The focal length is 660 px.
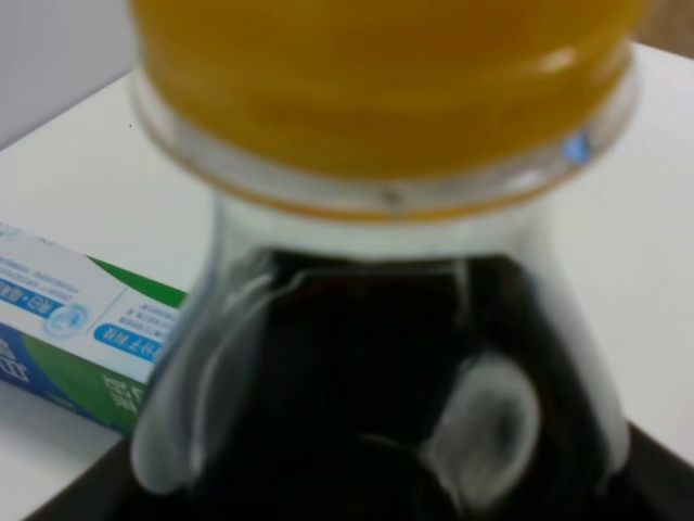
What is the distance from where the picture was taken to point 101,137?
0.398m

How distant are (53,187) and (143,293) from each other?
0.522 feet

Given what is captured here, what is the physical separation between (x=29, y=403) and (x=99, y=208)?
0.407ft

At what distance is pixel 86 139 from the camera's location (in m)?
0.395

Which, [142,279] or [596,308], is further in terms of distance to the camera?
[596,308]

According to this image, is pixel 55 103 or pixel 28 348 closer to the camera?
pixel 28 348

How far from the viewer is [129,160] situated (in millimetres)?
385

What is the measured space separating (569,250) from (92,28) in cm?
31.6

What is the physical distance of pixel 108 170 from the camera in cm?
37.6

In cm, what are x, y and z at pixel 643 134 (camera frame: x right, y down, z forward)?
(18.6, -8.3, 42.3)

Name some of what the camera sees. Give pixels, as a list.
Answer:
- clear plastic dark-cola bottle (380, 390)
- yellow-orange cap (380, 77)

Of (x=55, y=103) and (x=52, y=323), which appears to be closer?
(x=52, y=323)

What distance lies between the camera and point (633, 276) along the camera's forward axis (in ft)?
1.100

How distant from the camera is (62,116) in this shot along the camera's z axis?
409 millimetres

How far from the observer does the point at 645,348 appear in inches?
11.93

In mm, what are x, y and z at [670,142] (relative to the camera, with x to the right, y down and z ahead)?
(199, -76, 416)

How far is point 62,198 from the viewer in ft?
1.174

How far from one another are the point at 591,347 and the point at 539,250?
0.066m
